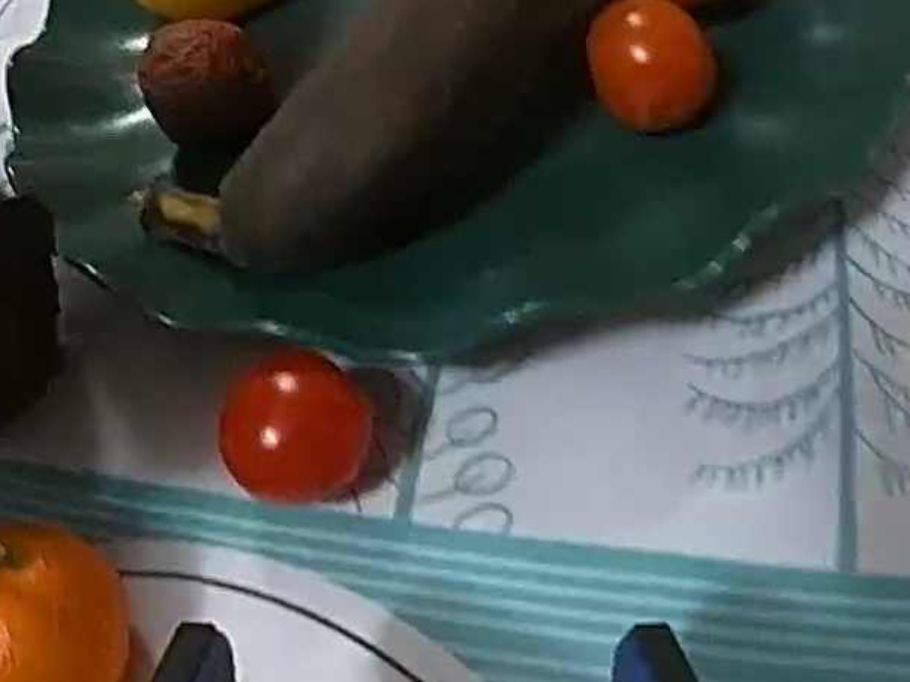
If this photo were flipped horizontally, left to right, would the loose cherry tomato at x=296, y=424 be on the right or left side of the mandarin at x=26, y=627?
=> left
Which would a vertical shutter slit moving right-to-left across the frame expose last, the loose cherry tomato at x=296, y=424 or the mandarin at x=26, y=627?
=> the mandarin
